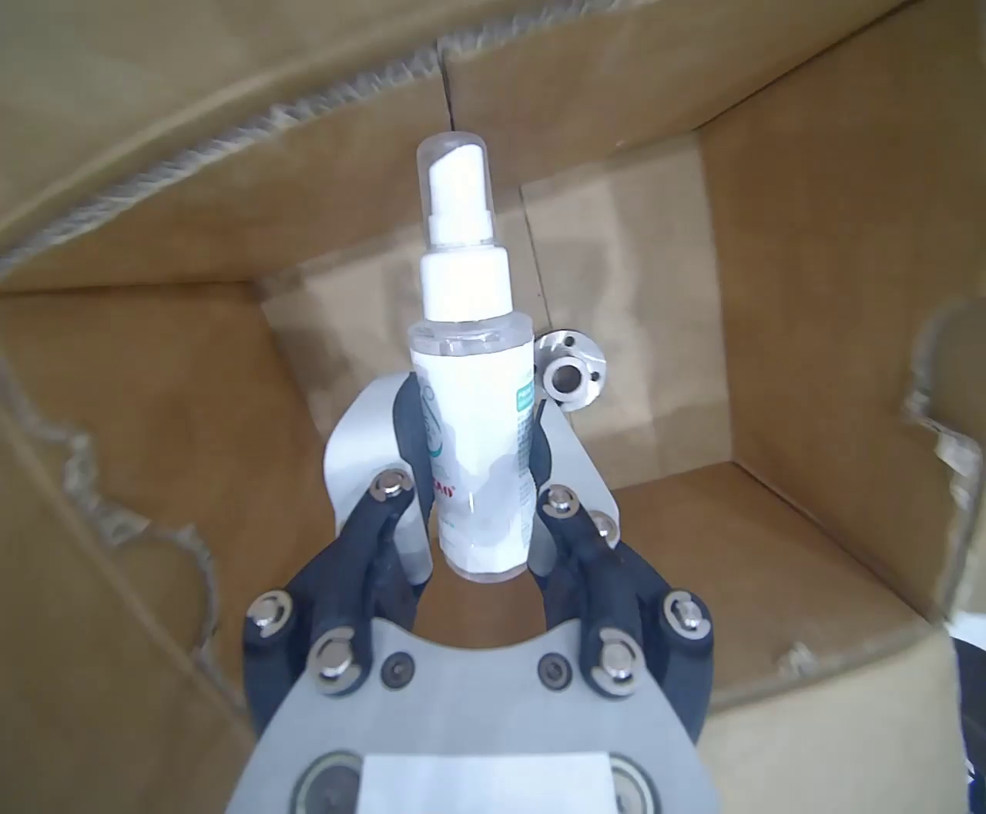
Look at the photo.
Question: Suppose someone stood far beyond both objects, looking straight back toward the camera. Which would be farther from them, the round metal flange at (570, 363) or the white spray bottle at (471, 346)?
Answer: The white spray bottle.

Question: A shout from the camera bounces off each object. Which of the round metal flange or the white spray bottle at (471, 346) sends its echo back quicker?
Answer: The white spray bottle.

